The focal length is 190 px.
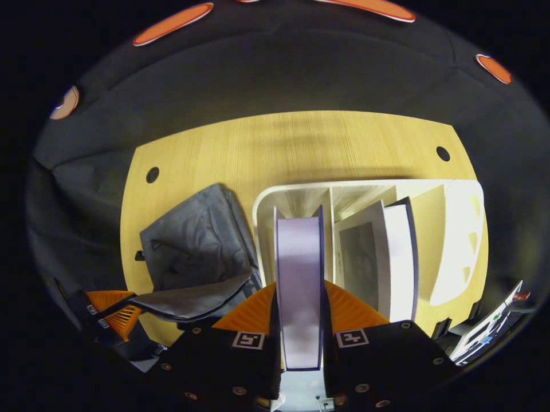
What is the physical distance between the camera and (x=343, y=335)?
58mm

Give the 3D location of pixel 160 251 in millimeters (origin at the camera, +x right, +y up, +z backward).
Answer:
(-253, -108, -333)

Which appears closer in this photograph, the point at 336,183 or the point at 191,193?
the point at 336,183

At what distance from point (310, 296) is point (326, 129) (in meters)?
0.453

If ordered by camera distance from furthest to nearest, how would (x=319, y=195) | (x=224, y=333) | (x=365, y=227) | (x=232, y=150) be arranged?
1. (x=232, y=150)
2. (x=319, y=195)
3. (x=365, y=227)
4. (x=224, y=333)

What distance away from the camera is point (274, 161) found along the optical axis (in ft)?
1.359

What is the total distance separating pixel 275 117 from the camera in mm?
462

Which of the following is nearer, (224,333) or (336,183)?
(224,333)

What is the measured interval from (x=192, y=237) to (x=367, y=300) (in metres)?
0.336

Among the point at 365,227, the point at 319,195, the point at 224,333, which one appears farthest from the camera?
the point at 319,195

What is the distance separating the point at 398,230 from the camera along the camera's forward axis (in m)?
0.126

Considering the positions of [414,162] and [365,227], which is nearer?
[365,227]

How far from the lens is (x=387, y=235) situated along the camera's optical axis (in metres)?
0.123

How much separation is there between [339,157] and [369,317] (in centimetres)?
39.6

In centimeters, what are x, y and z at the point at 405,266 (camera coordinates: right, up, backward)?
(10.6, -5.6, -11.5)

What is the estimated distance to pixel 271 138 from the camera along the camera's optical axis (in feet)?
1.428

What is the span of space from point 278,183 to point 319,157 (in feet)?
0.400

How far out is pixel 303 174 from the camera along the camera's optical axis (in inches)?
15.56

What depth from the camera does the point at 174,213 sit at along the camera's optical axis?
0.372 meters

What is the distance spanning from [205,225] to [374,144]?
0.459 meters

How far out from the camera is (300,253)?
119mm

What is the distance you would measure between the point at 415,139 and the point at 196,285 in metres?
0.698

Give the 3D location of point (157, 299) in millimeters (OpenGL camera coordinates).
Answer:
(-147, -125, -160)
